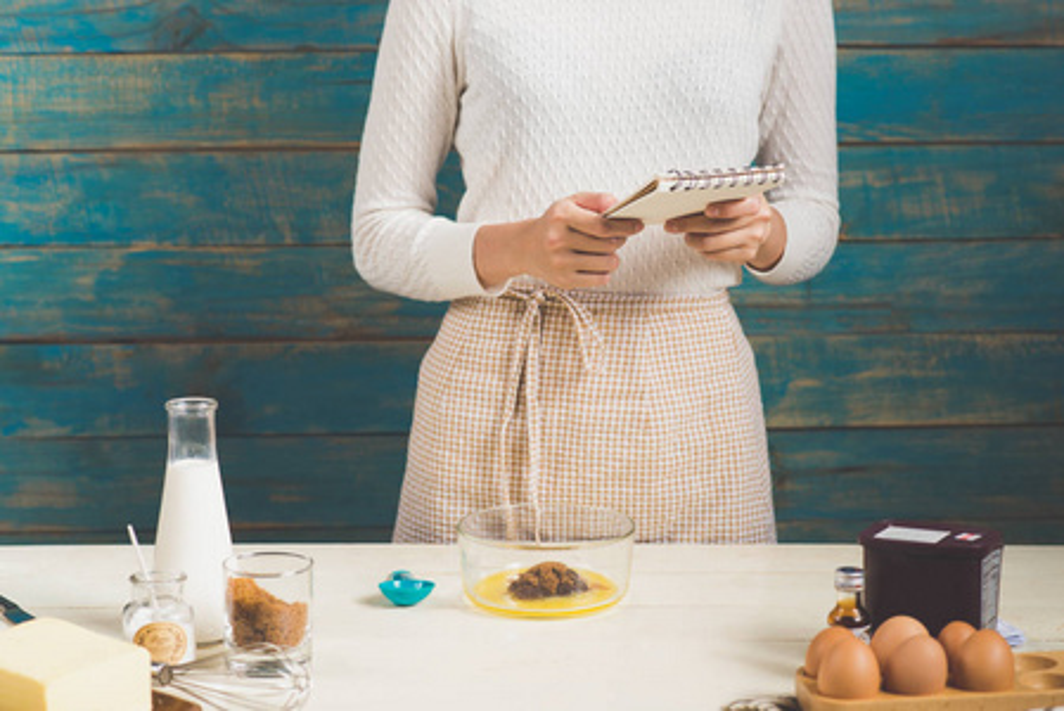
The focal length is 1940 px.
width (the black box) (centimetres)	11
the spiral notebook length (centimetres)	16
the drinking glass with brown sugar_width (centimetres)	7
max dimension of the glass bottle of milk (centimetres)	20
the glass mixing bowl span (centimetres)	15
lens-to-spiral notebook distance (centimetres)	169
